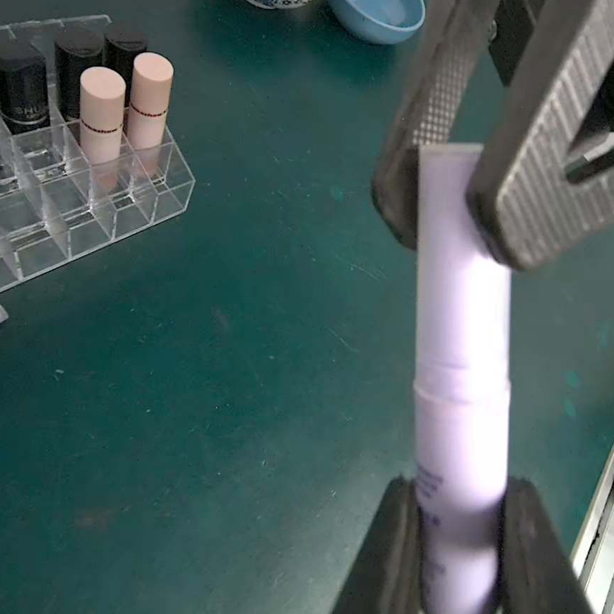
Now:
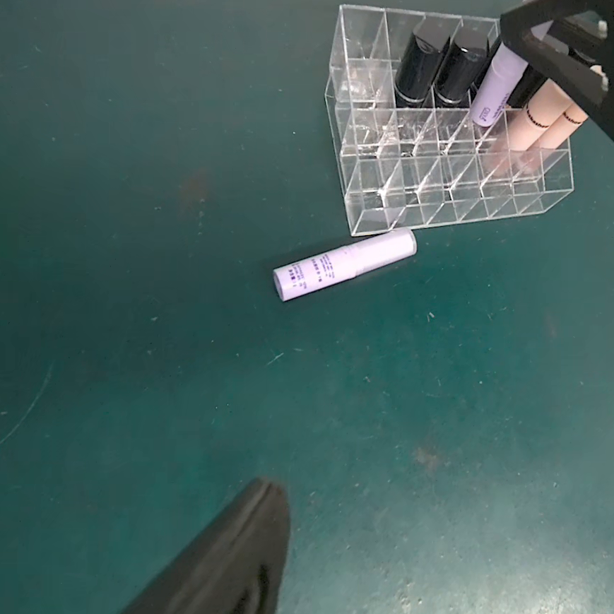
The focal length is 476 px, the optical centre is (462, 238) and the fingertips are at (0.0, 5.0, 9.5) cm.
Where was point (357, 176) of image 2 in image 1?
out of view
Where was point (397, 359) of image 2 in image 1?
[22, 438]
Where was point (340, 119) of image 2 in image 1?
out of view
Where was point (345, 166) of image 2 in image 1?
out of view
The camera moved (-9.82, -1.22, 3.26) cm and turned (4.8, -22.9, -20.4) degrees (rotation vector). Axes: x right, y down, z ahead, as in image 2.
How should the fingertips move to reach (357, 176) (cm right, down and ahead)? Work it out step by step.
Match in image 1: out of view, so can't triangulate
Estimated depth: about 28.6 cm
Right of the camera: about -6.3 cm
Down from the camera: about -3.5 cm
Offset = (right, down, depth) - fingertips = (-6.3, -3.5, 28.6) - (0.0, 5.0, 9.5) = (-6.3, -8.5, 19.1) cm
Between the fingers? no
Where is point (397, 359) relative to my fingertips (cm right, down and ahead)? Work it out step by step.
Match in image 1: (22, 438)
Lens distortion: small
Corrected for the turn = (22, 438) rotated by (-4.8, 22.9, 20.4) degrees = (247, 329)
Parallax in x = 247 - 397 = -150 px
Pixels from centre = 247 - 462 = -215 px
Depth = (focal length * move right - pixels from centre * move ahead) / parallax = (476 * (-9.82) - (-215) * 3.26) / (-150) = (-4674.32 - (-700.9)) / (-150) = -3973.42 / (-150) = 26.5 cm
Right of the camera: about -3.6 cm
Down from the camera: about 6.3 cm
Offset = (right, down, depth) - fingertips = (-3.6, 6.3, 26.5) - (0.0, 5.0, 9.5) = (-3.6, 1.3, 17.0) cm
Between the fingers? no
